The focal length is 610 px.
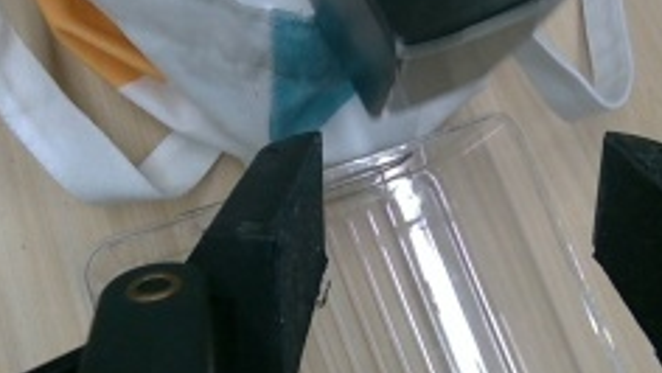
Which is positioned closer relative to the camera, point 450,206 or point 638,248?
point 638,248

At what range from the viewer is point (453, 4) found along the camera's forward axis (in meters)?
0.110

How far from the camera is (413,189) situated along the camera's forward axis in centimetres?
29.5

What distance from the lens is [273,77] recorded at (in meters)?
0.199

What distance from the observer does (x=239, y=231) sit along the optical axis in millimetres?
74

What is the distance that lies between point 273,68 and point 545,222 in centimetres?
18.1

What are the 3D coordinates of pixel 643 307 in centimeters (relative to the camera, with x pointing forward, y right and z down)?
(8.3, 4.4, 1.7)

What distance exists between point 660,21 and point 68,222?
353 millimetres

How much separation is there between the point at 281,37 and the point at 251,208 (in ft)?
0.386

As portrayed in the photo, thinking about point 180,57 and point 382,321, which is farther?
point 382,321

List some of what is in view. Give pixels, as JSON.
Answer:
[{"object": "clear ribbed plastic tray", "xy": [475, 363]}]

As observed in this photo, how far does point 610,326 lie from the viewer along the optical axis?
303mm

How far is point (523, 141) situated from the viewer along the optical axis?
0.317m

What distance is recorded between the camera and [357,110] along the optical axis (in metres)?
0.232

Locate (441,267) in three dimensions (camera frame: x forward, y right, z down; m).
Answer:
(0.289, 0.053, 0.039)

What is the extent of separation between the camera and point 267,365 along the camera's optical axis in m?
0.076

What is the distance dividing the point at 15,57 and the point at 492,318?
22.8 cm

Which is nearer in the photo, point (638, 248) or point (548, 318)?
point (638, 248)
